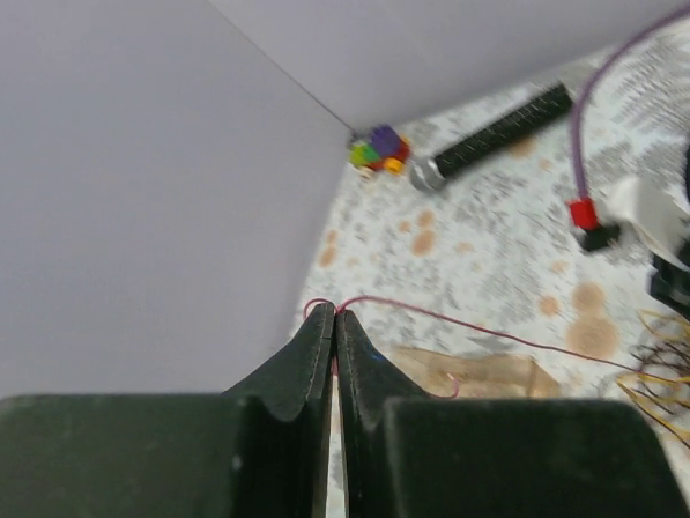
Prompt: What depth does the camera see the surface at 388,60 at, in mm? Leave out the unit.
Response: 734

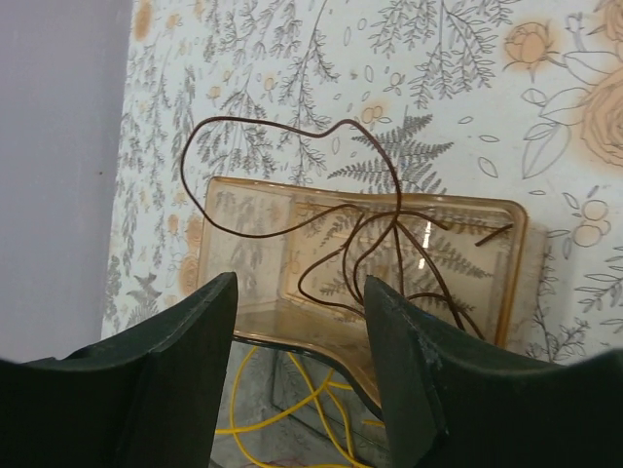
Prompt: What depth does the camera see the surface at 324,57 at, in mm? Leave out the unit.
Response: 245

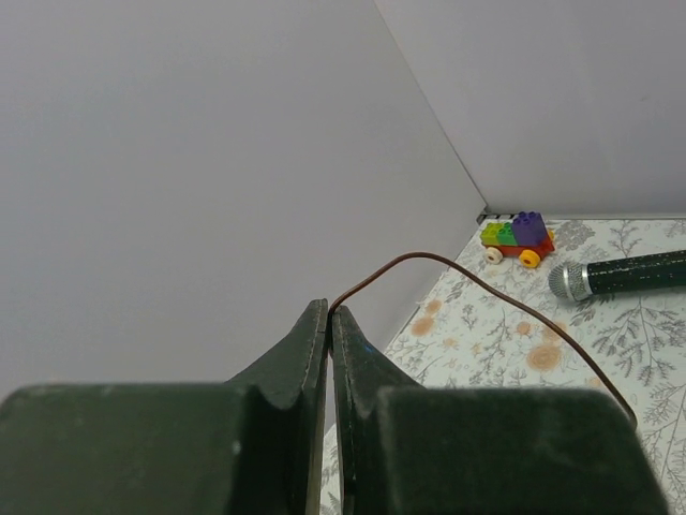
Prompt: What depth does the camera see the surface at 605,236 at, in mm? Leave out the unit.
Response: 582

